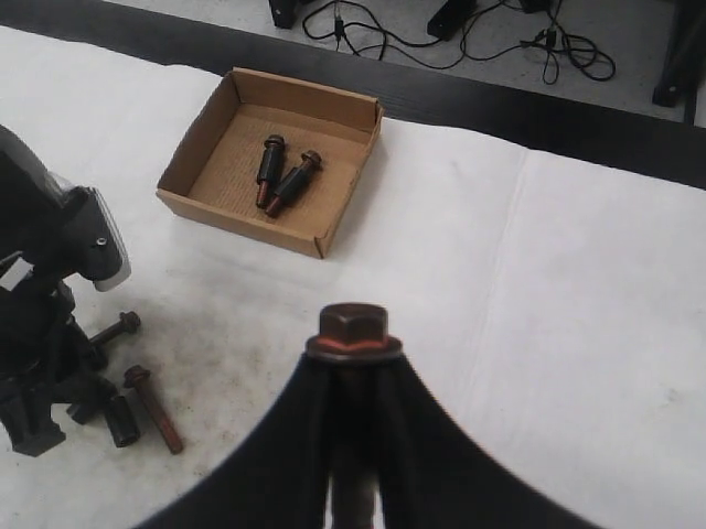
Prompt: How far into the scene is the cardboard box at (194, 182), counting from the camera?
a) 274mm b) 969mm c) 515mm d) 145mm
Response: c

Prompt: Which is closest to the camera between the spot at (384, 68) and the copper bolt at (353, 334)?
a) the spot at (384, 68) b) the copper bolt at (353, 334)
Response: b

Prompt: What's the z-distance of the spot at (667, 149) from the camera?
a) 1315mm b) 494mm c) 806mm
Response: b

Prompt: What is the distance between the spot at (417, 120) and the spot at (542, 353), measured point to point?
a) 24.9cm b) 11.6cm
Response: a

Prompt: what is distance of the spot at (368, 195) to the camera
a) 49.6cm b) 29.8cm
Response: a

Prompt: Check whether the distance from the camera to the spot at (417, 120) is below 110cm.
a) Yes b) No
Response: a

